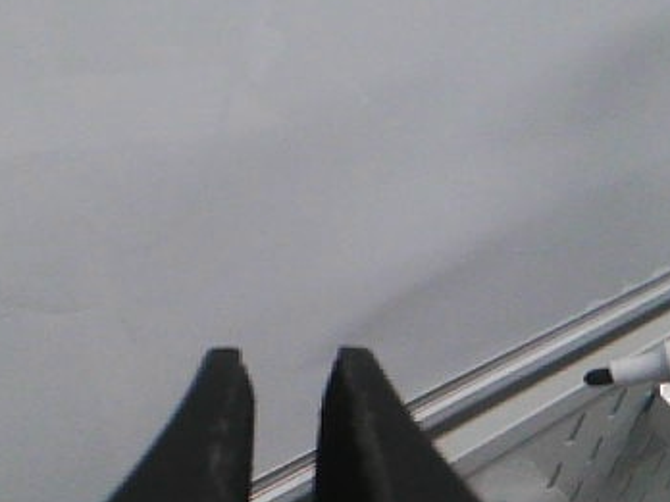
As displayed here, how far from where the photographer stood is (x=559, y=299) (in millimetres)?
431

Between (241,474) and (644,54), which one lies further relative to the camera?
(644,54)

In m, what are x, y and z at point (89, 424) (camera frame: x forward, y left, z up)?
(0.274, 0.070, -0.049)

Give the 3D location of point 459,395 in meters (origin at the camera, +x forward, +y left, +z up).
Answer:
(0.419, -0.053, -0.061)

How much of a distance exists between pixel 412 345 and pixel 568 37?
0.424ft

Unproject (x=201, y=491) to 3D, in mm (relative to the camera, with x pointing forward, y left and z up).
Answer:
(82, 11, -20)

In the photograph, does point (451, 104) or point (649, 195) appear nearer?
point (451, 104)

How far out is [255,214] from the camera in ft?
0.876

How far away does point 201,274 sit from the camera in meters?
0.267

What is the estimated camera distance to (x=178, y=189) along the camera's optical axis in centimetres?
24.2

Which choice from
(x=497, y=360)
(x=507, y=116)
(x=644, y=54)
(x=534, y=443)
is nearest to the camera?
(x=507, y=116)

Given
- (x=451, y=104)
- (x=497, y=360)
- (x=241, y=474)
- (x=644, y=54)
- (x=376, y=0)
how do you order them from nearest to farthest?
(x=241, y=474), (x=376, y=0), (x=451, y=104), (x=644, y=54), (x=497, y=360)

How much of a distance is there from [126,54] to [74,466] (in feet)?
0.434

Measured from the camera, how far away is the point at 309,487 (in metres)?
0.098

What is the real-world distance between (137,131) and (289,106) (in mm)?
46

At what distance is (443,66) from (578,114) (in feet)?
0.288

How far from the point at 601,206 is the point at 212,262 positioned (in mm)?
202

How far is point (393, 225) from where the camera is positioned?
0.314m

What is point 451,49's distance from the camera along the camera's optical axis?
280 millimetres

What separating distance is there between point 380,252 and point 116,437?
0.101 meters

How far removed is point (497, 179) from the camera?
339mm

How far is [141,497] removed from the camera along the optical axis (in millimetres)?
82
